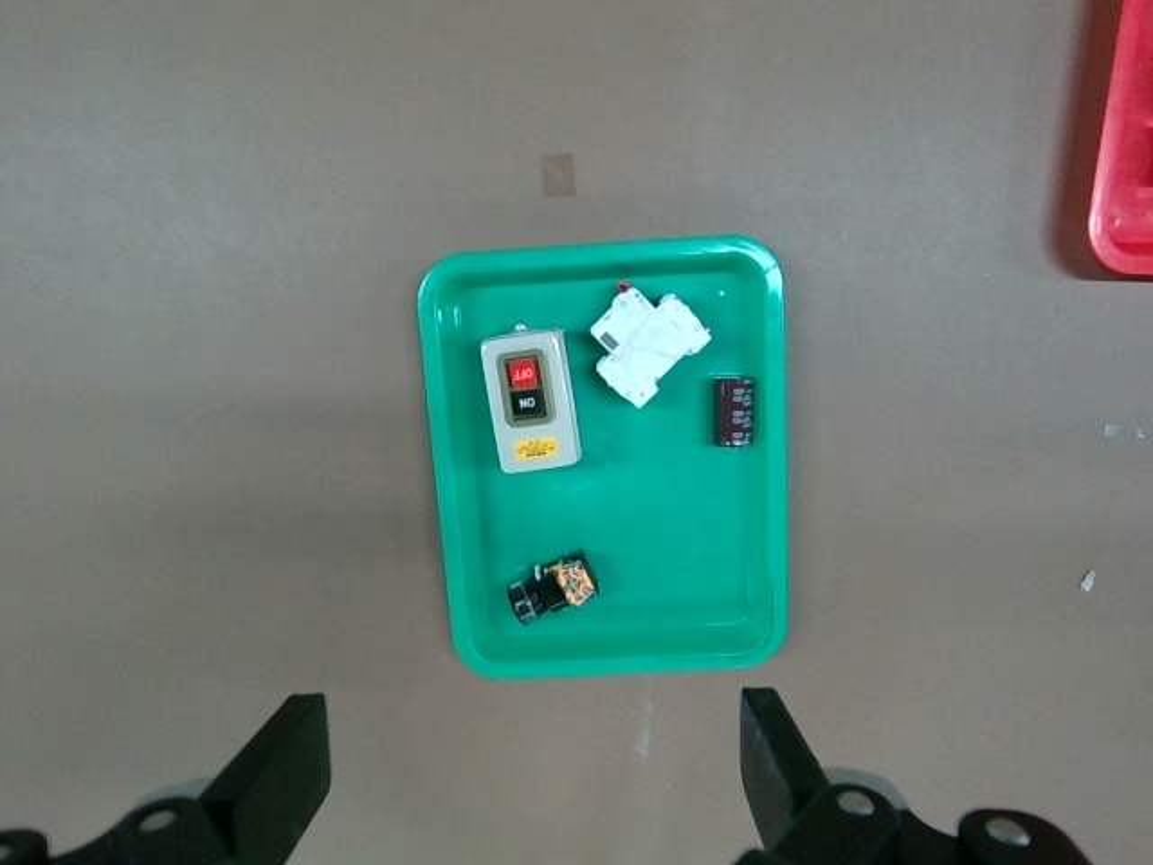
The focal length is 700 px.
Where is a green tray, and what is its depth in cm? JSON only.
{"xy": [694, 523], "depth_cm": 55.5}
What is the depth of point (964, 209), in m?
0.503
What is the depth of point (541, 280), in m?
0.517
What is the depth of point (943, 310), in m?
0.517
